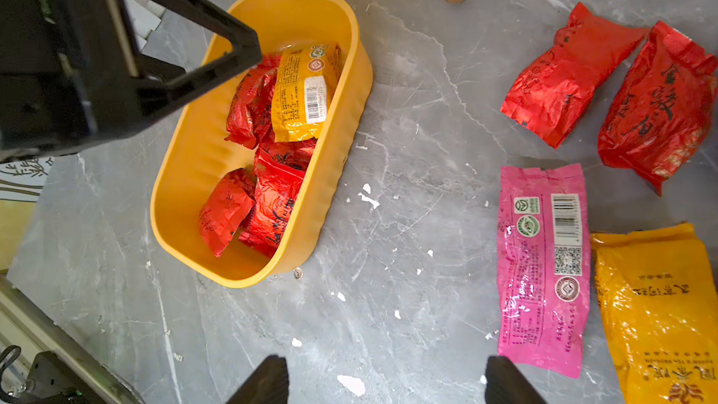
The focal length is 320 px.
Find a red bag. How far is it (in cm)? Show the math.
Location: (550, 96)
Edges: (548, 50), (596, 87)
Size in the image = sqrt((596 - 548)**2 + (87 - 50)**2) = 61 px
Physical size ~ 4.1 cm
Distance from the camera = focal length * physical size / size in the image = 320 * 4.1 / 61 = 21.5 cm
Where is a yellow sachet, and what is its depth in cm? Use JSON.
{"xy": [664, 324], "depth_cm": 18.4}
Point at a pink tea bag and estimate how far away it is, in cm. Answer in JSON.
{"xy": [543, 233], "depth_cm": 21.2}
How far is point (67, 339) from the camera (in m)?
0.407
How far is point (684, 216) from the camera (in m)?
0.219
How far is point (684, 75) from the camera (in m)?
0.206
